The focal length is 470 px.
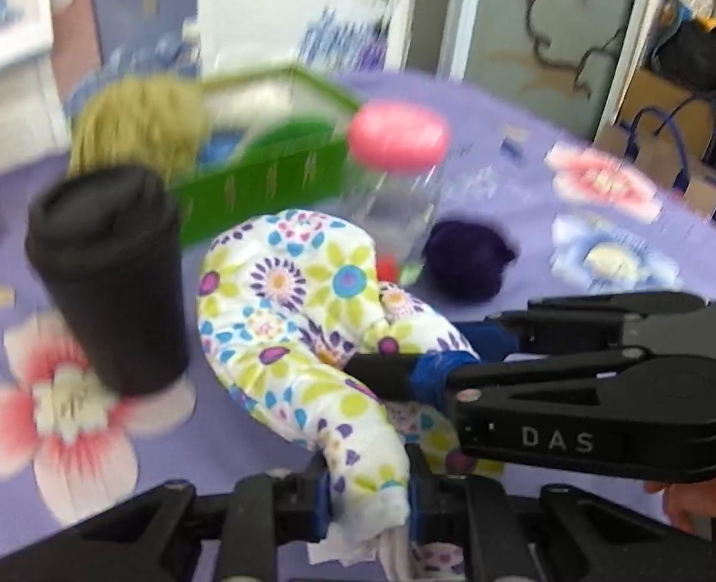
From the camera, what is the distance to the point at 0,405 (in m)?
0.235

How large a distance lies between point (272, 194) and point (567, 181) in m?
0.365

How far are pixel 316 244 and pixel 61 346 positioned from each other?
0.681 feet

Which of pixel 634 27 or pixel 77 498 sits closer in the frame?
pixel 77 498

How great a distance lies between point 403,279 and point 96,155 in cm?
25.2

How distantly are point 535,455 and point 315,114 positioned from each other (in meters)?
0.321

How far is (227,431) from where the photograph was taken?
24.9 centimetres

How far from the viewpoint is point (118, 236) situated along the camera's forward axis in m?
0.194

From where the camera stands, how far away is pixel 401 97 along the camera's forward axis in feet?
2.081

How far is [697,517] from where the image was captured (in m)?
0.125

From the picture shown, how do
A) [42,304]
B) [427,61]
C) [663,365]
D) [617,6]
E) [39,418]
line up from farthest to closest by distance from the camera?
[617,6] > [427,61] > [42,304] > [39,418] > [663,365]

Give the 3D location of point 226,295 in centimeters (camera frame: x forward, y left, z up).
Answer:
(19.7, 5.7, -0.1)

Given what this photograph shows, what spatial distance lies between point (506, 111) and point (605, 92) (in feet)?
2.846

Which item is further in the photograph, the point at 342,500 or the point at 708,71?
the point at 708,71

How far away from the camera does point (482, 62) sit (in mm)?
824

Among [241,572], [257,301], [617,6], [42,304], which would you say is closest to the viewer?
[241,572]

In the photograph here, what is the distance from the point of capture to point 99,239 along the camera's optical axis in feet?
0.619

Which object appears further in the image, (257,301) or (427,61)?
(427,61)

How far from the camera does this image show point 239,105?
0.418m

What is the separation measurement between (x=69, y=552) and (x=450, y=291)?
1.014ft

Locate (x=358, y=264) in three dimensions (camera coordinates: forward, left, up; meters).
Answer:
(0.207, 0.000, 0.012)

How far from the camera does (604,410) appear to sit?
10.6cm

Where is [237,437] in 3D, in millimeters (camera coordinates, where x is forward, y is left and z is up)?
(247, 68, -81)
